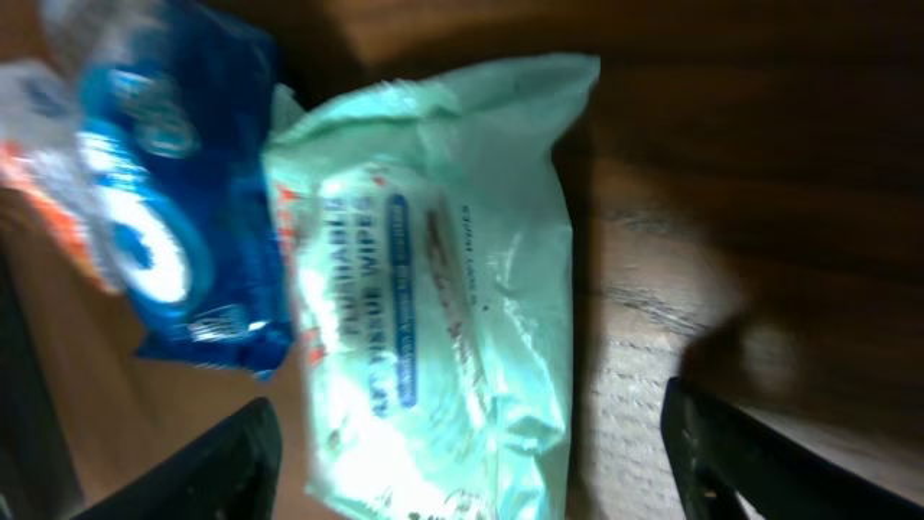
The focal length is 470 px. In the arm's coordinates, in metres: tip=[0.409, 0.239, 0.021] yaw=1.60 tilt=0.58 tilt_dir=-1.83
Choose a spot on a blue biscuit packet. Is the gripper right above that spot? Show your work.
Blue biscuit packet: pixel (178, 80)
Spot straight below the gripper: (470, 416)
Error right in the image ≈ -0.064 m
Error up in the image ≈ 0.069 m
Image right, in the arm's axes = (cos(yaw), sin(yaw)) = (cos(1.60), sin(1.60)) = (-0.029, 1.000)
Image up, in the arm's axes = (-sin(yaw), cos(yaw)) = (-1.000, -0.029)
Move = error right × image right + error up × image up = -0.064 × (-0.029, 1.000) + 0.069 × (-1.000, -0.029) = (-0.067, -0.066) m
Goal = tip + move = (0.409, 0.239) + (-0.067, -0.066) = (0.342, 0.173) m
Distance to move = √((-0.067)² + (-0.066)²) = 0.094 m
Lined up (within 0.02 m)? 0.094 ≥ 0.02, so no
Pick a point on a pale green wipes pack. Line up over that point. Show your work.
Pale green wipes pack: pixel (425, 226)
Spot straight below the gripper: (470, 416)
Error right in the image ≈ -0.009 m
Error up in the image ≈ 0.040 m
Image right, in the arm's axes = (cos(yaw), sin(yaw)) = (cos(1.60), sin(1.60)) = (-0.029, 1.000)
Image up, in the arm's axes = (-sin(yaw), cos(yaw)) = (-1.000, -0.029)
Move = error right × image right + error up × image up = -0.009 × (-0.029, 1.000) + 0.040 × (-1.000, -0.029) = (-0.040, -0.010) m
Goal = tip + move = (0.409, 0.239) + (-0.040, -0.010) = (0.369, 0.229) m
Distance to move = √((-0.040)² + (-0.010)²) = 0.041 m
Lined up before moving (within 0.02 m)? 0.041 ≥ 0.02, so no
